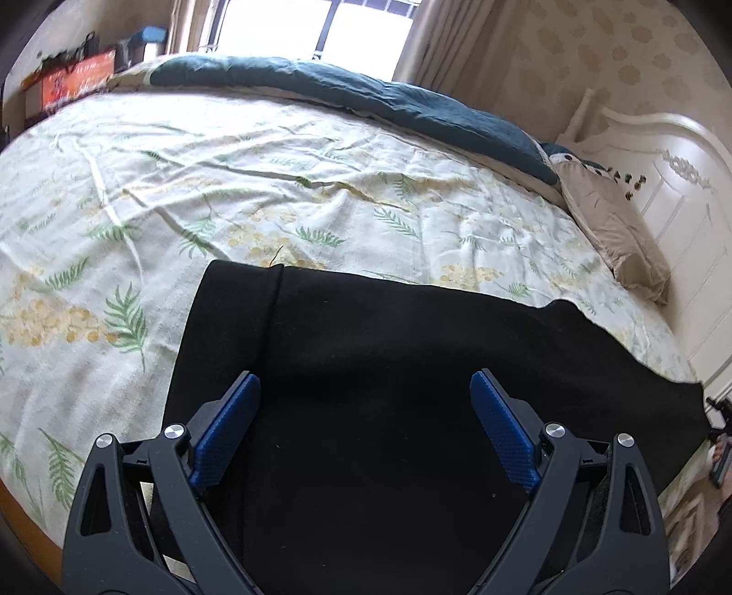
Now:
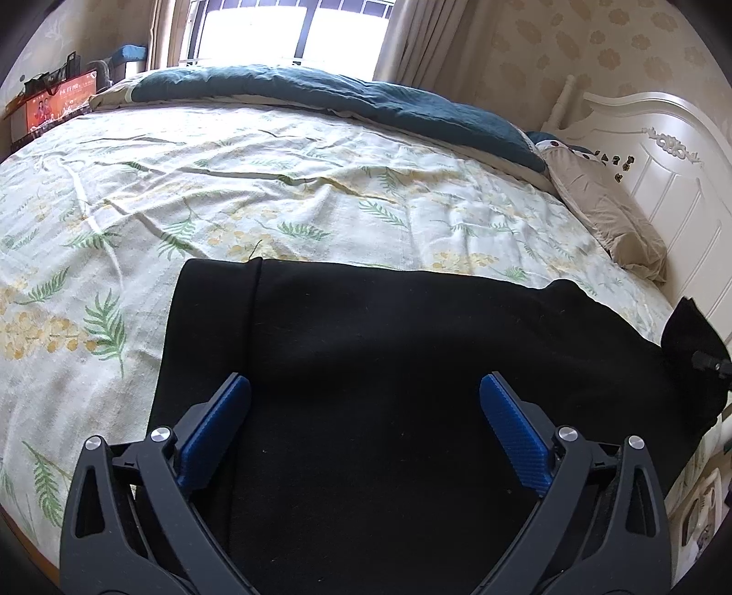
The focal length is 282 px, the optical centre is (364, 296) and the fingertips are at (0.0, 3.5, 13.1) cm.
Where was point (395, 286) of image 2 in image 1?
[405, 299]
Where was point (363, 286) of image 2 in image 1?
[376, 297]
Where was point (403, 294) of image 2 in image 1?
[412, 306]
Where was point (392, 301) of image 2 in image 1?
[403, 315]
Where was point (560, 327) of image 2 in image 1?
[556, 347]
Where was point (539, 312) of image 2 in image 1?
[538, 330]
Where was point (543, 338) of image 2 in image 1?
[539, 357]
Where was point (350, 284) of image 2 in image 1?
[363, 294]
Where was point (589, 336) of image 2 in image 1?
[584, 356]
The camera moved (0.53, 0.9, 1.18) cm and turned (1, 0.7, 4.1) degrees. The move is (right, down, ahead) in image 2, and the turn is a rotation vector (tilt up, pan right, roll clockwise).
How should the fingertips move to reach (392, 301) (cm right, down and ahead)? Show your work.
Match in image 1: (403, 315)
Lens distortion: small
Without the rotation = (403, 315) rotated by (-1, -0.7, -4.1) degrees = (401, 317)
Shift in y = 317 - 301 = 16 px
Pixels from centre = 317 - 296 = 21 px
Depth = (focal length * move down - pixels from centre * move ahead) / shift = (282 * 0.9 - 21 * 1.18) / 16 = (253.8 - 24.78) / 16 = 229.02 / 16 = 14.3 cm
Right of the camera = (x - centre x) * depth / focal length = (392 - 364) * 14.3 / 282 = 1.4 cm
Down from the camera = (y - centre y) * depth / focal length = (301 - 296) * 14.3 / 282 = 0.3 cm
Offset = (right, down, depth) - fingertips = (1.4, 0.3, 14.3) - (0.0, 3.5, 13.1) = (1.4, -3.2, 1.2) cm
If I closed now, would that point be between the fingertips? no
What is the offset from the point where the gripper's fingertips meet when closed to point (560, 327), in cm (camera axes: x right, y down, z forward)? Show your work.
Match in image 1: (556, 347)
Lens distortion: too large to triangulate
Estimated depth ≈ 16.5 cm
Right of the camera ≈ 14.0 cm
Down from the camera ≈ 2.2 cm
Offset = (right, down, depth) - fingertips = (14.0, 2.2, 16.5) - (0.0, 3.5, 13.1) = (14.0, -1.3, 3.4) cm
If I closed now, would that point be between the fingertips? no
